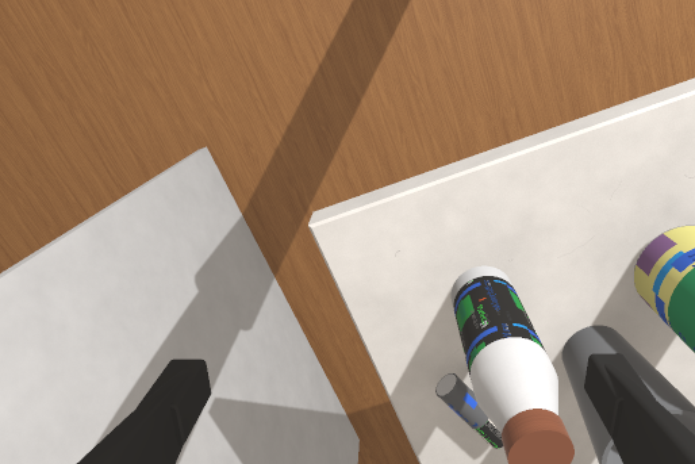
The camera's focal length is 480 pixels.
[request] what correction lines the end effector up with the battery? horizontal and vertical
Use cm. Use signs: + is left and up.
[reply] [-5.1, -17.0]
[request] To aim the TCP right at the point at (465,443), is that up or down in the image?
[reply] down
[request] How far must the jaws travel forward to reach the level of the bottle in cm?
[reply] 8.9
[request] Where does the point at (465,443) sit, left or right, with respect to the gripper?
[reply] right
[request] Which way to the bottle from the tool tip, left or right?
[reply] right
[request] Compute the depth of the battery in camera coordinates. Use cm.
[reply] 36.1
